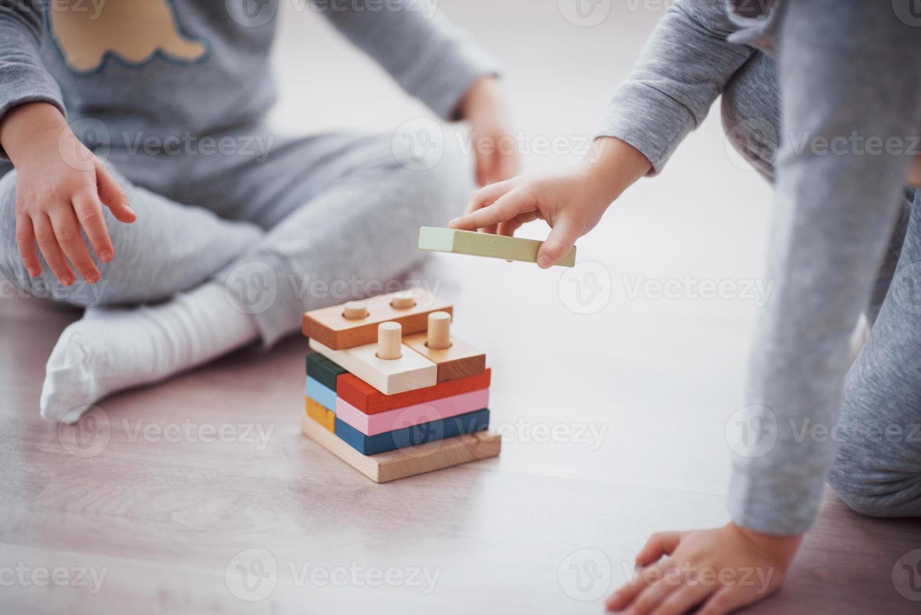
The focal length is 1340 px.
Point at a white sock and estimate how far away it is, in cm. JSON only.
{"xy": [140, 348], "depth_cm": 108.8}
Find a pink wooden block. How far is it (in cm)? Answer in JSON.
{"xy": [409, 412], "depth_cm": 99.2}
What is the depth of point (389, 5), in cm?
133.8
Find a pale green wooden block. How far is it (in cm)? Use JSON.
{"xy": [484, 245], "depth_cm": 94.4}
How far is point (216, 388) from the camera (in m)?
1.12
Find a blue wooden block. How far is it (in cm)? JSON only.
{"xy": [411, 432], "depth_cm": 100.2}
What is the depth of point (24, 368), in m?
1.13
